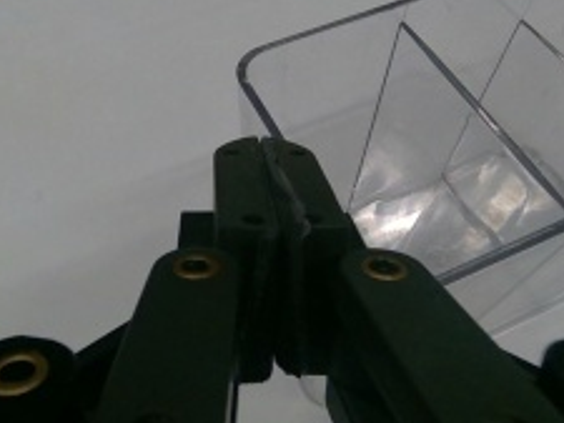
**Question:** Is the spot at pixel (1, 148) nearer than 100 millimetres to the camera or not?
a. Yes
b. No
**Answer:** b

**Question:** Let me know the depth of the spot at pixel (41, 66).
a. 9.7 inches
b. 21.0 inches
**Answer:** a

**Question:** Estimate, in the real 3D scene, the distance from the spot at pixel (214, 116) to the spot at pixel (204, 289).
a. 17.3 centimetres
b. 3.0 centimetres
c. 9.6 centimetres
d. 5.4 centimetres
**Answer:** a

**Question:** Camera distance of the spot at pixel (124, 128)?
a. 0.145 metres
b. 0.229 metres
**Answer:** b

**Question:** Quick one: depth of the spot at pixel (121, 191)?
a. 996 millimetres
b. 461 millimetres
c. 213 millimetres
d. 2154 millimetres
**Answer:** c

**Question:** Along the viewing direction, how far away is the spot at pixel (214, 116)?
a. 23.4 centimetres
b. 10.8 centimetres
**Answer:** a

